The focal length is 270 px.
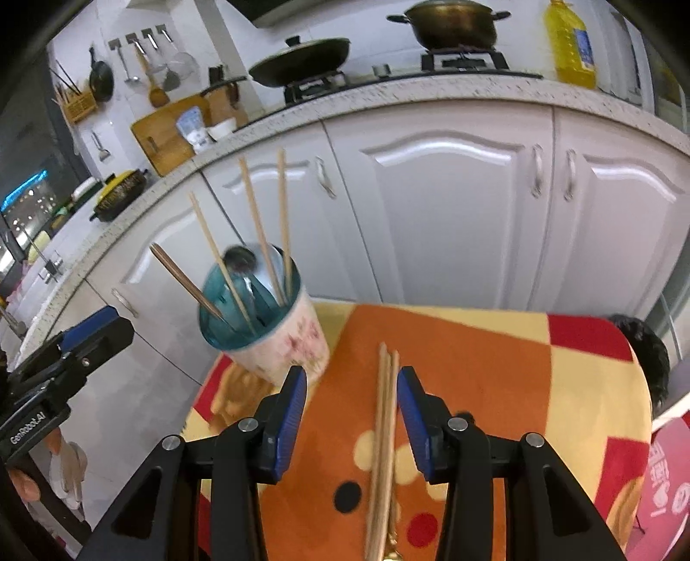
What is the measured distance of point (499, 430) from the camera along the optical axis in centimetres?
20.7

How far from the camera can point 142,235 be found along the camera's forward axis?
532mm

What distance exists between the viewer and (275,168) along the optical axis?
1.889 feet

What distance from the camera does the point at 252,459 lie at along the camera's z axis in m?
0.07

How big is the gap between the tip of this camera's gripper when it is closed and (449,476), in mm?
74

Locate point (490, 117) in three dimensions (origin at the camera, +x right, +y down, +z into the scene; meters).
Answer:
(0.243, -0.322, 0.319)

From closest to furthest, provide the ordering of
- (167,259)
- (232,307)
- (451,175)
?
(167,259), (232,307), (451,175)

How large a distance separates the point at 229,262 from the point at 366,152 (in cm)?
37.3

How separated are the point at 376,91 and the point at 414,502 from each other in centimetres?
56.9

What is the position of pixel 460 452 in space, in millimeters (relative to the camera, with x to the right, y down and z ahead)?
(33, 42, 63)

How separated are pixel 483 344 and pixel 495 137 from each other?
364mm

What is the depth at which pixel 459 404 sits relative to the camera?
239 mm

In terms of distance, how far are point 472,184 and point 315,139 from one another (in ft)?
1.10

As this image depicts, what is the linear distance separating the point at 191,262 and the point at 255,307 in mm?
552

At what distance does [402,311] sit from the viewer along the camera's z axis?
0.34m

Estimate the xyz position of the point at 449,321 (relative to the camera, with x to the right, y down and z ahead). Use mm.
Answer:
(125, 19, 308)

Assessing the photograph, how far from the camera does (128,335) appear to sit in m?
0.12

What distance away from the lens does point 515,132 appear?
31.8 centimetres

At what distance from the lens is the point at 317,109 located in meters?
0.40

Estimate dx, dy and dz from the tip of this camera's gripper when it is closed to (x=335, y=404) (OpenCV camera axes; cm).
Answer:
(-1.4, 7.4, 15.5)

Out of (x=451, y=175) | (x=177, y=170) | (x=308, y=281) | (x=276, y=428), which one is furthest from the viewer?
(x=308, y=281)

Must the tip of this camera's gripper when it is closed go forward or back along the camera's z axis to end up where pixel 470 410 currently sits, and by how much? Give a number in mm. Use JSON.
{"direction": "forward", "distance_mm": 103}

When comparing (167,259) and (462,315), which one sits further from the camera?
(462,315)

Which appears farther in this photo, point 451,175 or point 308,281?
point 308,281

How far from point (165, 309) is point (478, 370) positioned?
76.2 centimetres

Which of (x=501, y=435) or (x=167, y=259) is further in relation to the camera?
(x=167, y=259)

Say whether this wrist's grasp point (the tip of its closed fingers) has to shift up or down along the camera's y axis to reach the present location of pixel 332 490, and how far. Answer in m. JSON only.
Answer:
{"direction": "down", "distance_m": 0.147}
